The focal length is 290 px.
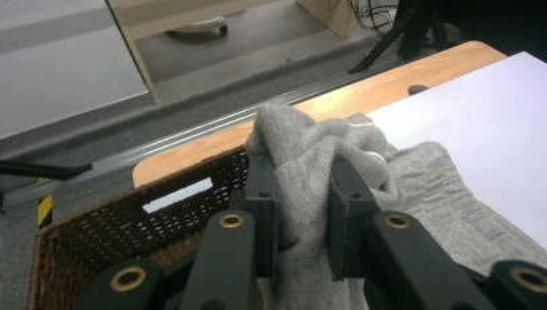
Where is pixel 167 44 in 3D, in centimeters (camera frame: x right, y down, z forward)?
(-66.7, -69.3, 180.9)

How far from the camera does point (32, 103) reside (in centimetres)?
119.6

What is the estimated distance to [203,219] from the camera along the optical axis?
0.372 metres

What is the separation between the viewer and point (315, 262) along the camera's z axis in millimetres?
91

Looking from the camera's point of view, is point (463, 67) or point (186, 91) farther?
point (186, 91)

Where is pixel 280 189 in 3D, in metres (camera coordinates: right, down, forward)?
(0.002, 0.011, 0.092)

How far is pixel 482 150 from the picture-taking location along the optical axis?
453mm

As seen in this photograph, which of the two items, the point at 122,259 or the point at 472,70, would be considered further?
the point at 472,70

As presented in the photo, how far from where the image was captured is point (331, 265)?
3.45 inches

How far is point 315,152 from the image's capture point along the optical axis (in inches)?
3.97

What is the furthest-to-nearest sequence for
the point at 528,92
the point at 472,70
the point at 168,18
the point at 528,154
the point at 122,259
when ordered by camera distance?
the point at 168,18
the point at 472,70
the point at 528,92
the point at 528,154
the point at 122,259

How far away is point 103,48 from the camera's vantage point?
1202 mm

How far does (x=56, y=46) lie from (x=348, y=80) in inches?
51.53

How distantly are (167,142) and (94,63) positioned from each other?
444mm

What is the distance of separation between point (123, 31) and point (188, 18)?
29.3 cm

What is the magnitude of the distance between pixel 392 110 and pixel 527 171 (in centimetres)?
21.3

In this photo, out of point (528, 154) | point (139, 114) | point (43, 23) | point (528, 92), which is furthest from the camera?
point (139, 114)

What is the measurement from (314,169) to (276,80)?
4.990 ft

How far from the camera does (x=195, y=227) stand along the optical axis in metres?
0.373

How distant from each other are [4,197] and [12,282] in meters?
0.392

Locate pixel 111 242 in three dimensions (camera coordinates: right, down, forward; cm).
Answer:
(-18.1, 9.8, 32.0)

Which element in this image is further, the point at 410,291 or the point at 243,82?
the point at 243,82

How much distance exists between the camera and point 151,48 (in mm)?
1789
